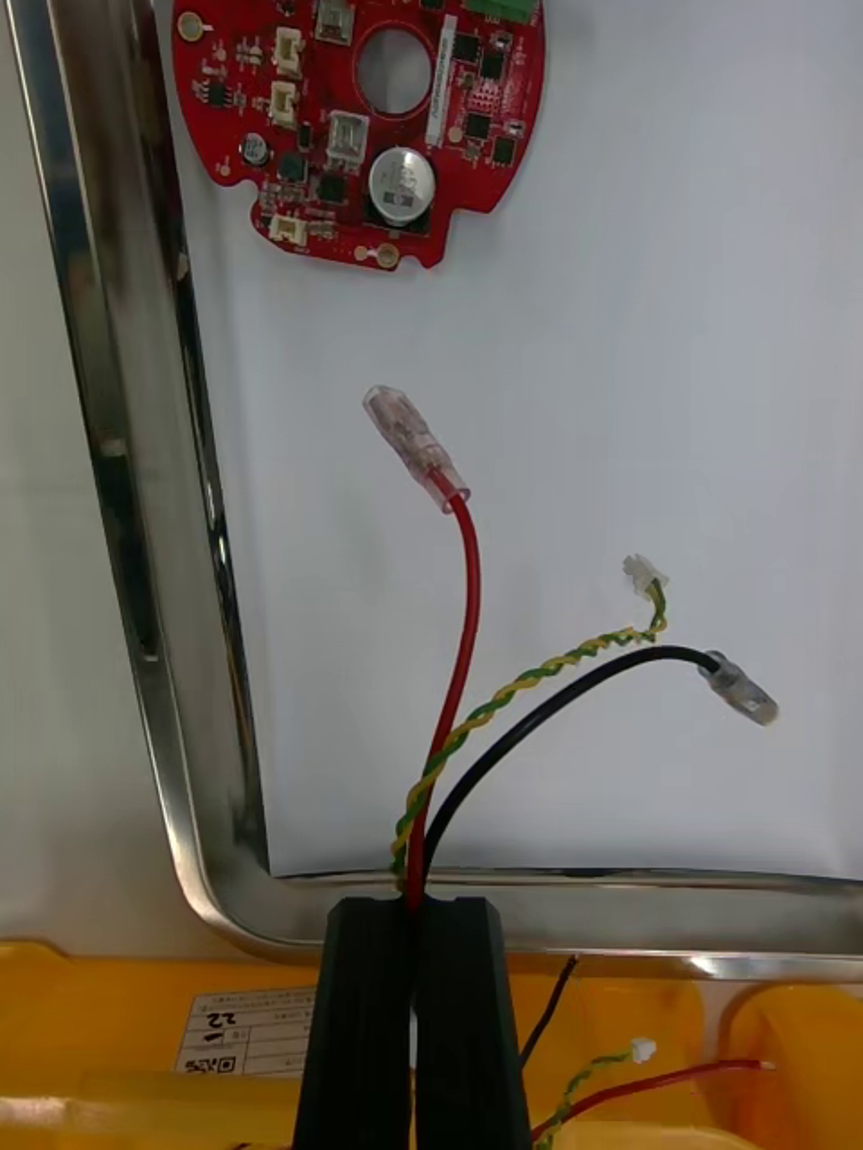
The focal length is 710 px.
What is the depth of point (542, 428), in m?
0.20
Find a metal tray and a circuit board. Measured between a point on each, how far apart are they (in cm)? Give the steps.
Metal tray: at (94, 94), depth ≈ 16.8 cm
Circuit board: at (288, 101), depth ≈ 17.1 cm
Difference in the image plane ≈ 4.6 cm
Depth difference = 17.1 - 16.8 = 0.3 cm
Distance = √(difference in the image plane² + depth difference²) = √(4.6² + 0.3²) = 4.6 cm
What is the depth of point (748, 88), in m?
0.17
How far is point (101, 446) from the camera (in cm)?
18.6
